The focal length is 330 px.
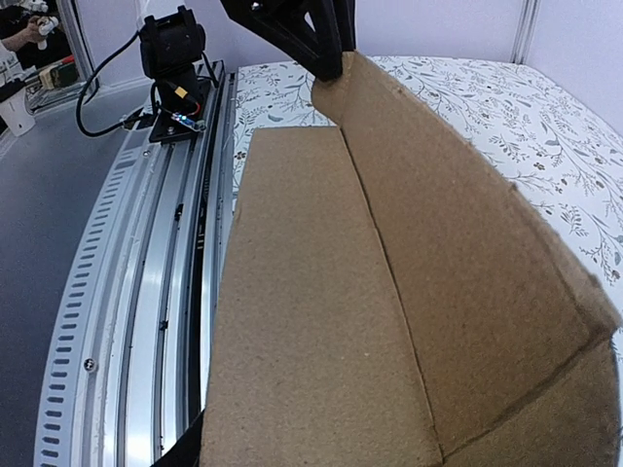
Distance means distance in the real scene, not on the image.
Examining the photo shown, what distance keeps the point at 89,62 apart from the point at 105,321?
0.601 metres

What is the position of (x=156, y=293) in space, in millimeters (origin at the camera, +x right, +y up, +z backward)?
(-131, -52, -253)

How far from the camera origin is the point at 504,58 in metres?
0.684

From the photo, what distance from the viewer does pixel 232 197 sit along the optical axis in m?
0.329

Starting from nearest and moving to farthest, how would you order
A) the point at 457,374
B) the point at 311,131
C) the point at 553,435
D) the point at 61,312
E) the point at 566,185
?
the point at 553,435 → the point at 457,374 → the point at 311,131 → the point at 61,312 → the point at 566,185

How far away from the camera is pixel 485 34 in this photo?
0.632 metres

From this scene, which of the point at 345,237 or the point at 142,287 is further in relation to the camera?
the point at 142,287

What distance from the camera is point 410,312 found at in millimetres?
79

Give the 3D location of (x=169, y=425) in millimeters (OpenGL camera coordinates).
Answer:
(-96, -130, -182)

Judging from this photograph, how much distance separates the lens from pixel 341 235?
4.10 inches

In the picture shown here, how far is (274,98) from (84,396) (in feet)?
1.471

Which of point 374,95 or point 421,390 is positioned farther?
point 374,95

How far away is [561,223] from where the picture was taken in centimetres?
29.1

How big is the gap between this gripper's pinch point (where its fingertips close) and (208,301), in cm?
19.6

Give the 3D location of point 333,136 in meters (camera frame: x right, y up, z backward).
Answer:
(0.010, 0.048, -0.163)

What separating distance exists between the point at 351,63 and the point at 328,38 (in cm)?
2.3

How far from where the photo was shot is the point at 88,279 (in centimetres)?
26.0

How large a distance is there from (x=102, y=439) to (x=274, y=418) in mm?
206

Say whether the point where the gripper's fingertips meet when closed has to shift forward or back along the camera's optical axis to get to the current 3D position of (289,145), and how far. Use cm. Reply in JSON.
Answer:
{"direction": "forward", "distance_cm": 6.2}

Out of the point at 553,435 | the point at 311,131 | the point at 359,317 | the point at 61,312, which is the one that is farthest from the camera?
the point at 61,312

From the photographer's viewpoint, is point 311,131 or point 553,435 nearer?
point 553,435

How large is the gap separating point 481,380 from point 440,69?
0.657 metres

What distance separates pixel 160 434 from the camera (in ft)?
0.581

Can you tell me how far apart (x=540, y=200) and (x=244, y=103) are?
0.422 m

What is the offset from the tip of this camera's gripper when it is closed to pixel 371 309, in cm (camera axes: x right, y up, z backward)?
(1.4, 3.3, 1.1)

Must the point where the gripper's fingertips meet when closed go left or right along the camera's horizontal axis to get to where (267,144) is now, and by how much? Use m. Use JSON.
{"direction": "left", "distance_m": 0.023}

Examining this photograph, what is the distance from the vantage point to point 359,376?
68 mm
